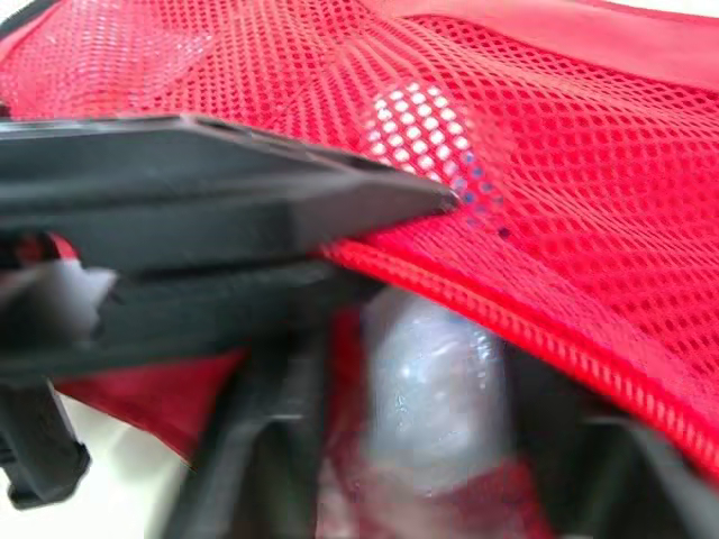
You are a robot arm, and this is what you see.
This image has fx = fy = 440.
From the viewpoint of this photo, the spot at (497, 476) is 7.8 cm away.
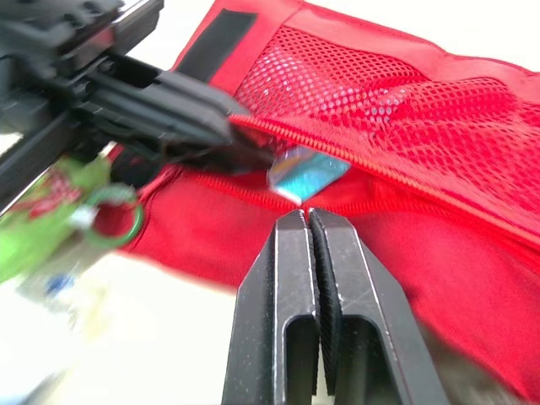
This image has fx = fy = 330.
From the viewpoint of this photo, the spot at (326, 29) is 16.9 cm away.
